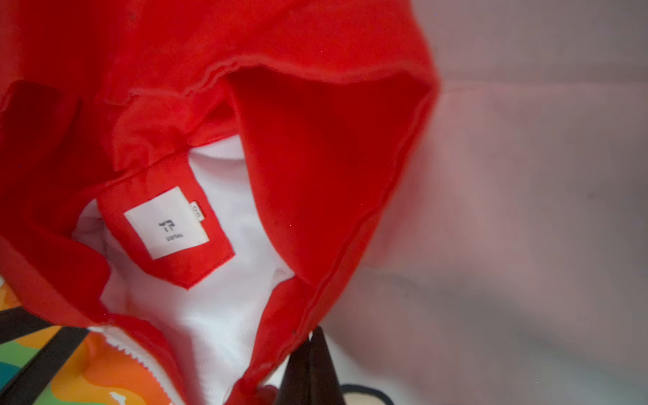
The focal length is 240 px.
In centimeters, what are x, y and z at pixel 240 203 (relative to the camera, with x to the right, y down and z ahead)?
(-3.9, 0.0, 11.1)

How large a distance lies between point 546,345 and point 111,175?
20.9 cm

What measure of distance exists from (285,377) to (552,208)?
0.309ft

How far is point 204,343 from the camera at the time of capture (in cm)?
13.3

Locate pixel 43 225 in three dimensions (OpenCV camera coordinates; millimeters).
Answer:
(-162, 12, 131)

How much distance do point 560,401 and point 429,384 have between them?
3.7 cm

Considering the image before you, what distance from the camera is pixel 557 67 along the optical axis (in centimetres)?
7.4

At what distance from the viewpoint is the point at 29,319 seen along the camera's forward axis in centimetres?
11.4

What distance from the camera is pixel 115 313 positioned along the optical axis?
12.8 centimetres

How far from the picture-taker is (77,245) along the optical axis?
0.136 meters

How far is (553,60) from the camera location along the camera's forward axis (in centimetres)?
7.4

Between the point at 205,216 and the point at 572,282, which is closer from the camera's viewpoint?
the point at 572,282

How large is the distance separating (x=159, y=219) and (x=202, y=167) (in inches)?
1.64

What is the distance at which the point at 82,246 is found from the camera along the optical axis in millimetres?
137

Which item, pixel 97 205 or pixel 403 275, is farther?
pixel 97 205

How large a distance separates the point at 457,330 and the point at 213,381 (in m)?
0.131

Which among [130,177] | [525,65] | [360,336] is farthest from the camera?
[130,177]

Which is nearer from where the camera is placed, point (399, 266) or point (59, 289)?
point (399, 266)

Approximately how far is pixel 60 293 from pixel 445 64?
7.88 inches

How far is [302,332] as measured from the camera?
8.5 centimetres

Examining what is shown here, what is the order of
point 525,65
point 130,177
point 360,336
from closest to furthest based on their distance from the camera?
point 525,65 → point 360,336 → point 130,177

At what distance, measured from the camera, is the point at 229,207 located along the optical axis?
11.4cm

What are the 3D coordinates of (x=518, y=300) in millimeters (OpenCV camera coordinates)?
(65, 30, 82)
